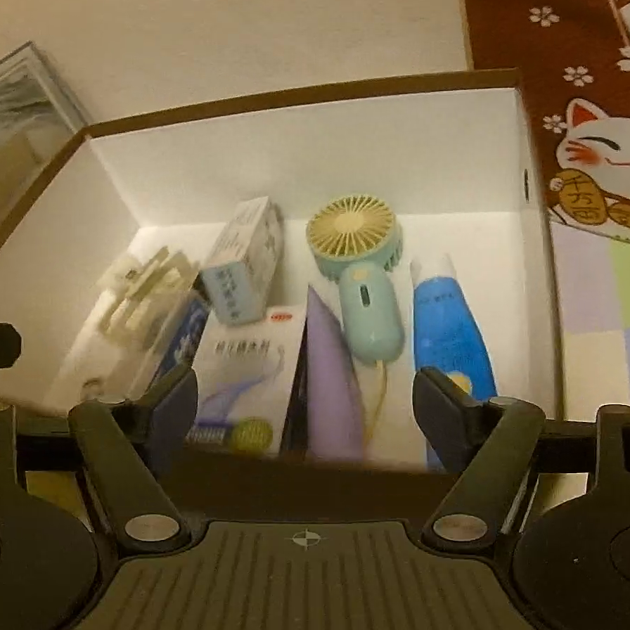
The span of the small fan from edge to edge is 0.060 m.
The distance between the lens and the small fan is 0.349 m.
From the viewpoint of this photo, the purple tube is 0.257 m away.
